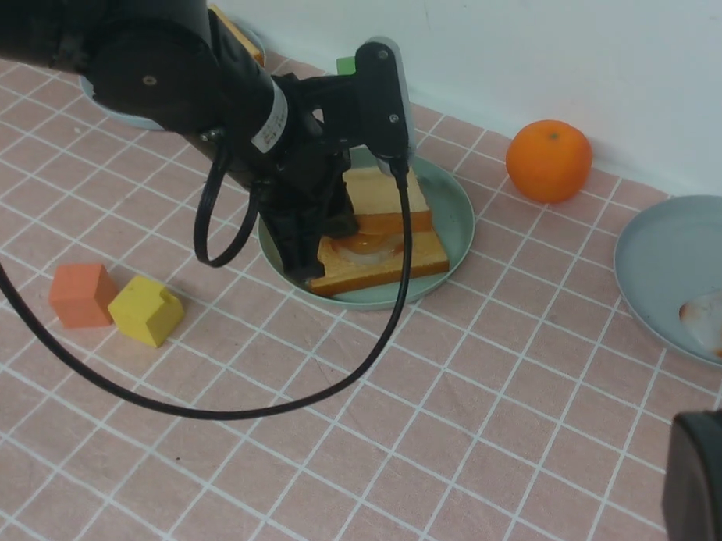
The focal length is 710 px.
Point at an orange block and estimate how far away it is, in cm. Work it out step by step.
Pixel: (83, 287)
Edges: (83, 264), (83, 327)
Apparent span = 327 - 264 = 63 px
Actual span ~ 5.0 cm
Distance = focal length * actual span / apparent span = 710 * 5.0 / 63 = 56.3 cm
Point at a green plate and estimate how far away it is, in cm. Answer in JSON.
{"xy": [443, 192], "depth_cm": 66.3}
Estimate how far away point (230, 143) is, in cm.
37.4
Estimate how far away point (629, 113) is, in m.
0.654
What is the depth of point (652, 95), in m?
0.630
